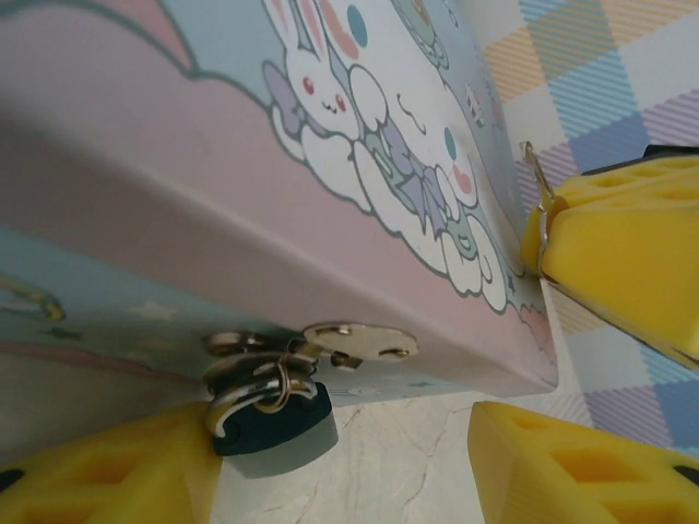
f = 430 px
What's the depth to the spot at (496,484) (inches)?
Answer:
approximately 3.1in
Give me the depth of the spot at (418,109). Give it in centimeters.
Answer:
approximately 7.9cm
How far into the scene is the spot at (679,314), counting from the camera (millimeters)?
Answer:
approximately 89mm
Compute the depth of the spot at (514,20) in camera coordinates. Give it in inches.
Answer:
approximately 23.9in
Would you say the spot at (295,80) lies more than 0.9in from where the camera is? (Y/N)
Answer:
Y
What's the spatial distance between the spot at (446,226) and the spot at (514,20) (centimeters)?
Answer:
approximately 67.4cm
